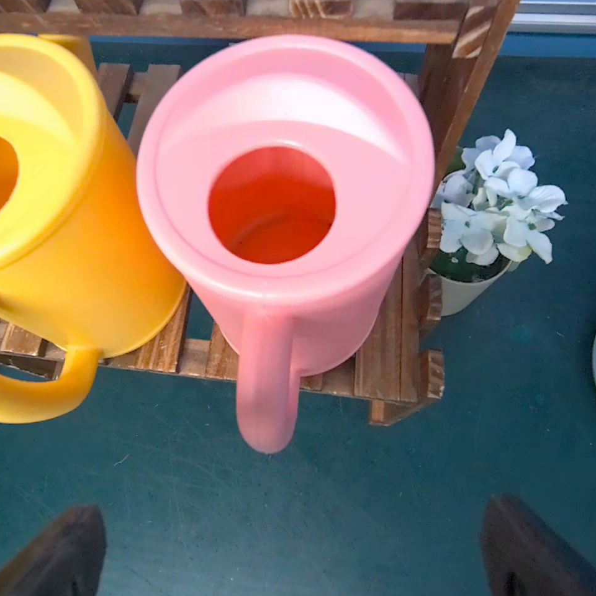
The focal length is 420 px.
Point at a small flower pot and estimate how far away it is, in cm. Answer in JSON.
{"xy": [496, 204], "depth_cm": 27.1}
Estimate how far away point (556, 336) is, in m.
0.38
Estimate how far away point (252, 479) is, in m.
0.35
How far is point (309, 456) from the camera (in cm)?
35.6
